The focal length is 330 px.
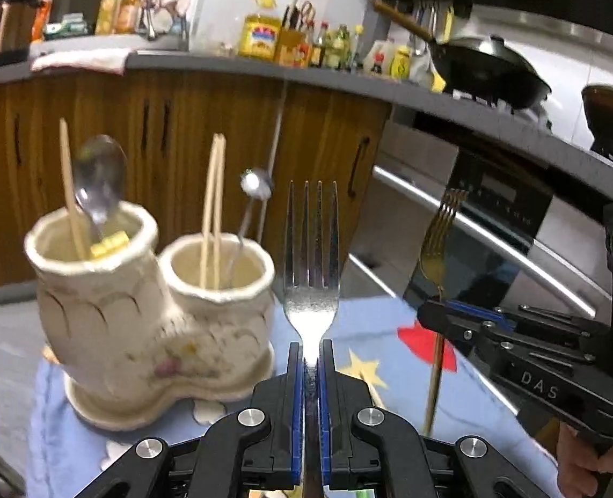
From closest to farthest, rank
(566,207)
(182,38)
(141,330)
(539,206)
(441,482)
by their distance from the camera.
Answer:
(441,482), (141,330), (566,207), (539,206), (182,38)

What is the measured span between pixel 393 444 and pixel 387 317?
0.349m

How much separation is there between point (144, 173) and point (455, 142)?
0.859 metres

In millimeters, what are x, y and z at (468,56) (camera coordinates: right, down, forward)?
(386, -476, 632)

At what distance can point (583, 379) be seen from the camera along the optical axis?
94mm

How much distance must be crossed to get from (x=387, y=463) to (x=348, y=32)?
1553mm

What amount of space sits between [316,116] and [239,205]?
0.444 meters

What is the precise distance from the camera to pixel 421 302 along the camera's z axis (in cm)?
64.7

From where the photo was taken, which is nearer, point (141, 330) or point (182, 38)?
point (141, 330)

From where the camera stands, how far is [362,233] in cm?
77.5

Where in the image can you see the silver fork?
(311, 293)

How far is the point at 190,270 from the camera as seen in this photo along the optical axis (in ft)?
0.800

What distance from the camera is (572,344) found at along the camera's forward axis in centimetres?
14.1

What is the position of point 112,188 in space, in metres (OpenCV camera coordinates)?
(-0.127, -0.041, 0.187)

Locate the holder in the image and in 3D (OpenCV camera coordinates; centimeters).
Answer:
(152, 315), at (-9.3, 3.8, 18.0)

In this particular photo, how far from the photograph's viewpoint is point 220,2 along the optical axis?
115.1 cm

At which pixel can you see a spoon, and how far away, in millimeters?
(98, 186), 180 millimeters

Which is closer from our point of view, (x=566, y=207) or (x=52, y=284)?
(x=52, y=284)

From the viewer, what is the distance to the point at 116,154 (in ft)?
0.604

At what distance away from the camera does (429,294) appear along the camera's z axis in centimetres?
62.8
